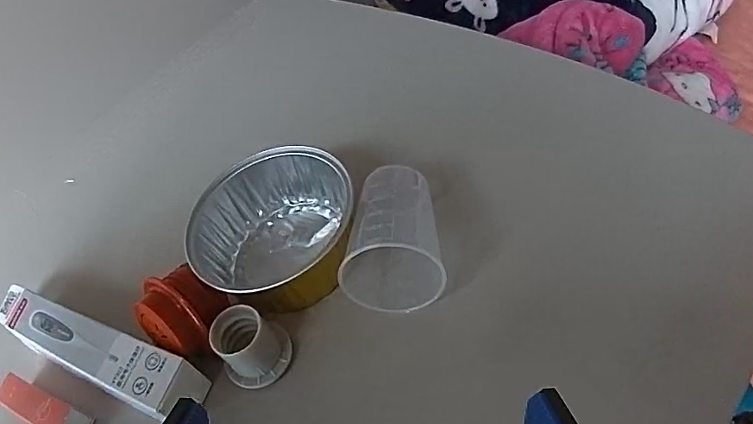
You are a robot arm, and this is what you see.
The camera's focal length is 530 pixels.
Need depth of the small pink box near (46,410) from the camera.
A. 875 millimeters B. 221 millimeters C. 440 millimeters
B. 221 millimeters
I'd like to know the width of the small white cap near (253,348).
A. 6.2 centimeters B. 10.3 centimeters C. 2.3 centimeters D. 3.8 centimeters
D. 3.8 centimeters
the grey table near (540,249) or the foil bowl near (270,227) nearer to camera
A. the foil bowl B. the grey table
B. the grey table
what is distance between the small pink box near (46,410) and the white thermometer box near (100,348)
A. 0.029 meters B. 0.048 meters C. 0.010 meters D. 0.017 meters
B. 0.048 meters
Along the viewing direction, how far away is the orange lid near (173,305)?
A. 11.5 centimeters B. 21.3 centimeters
B. 21.3 centimeters
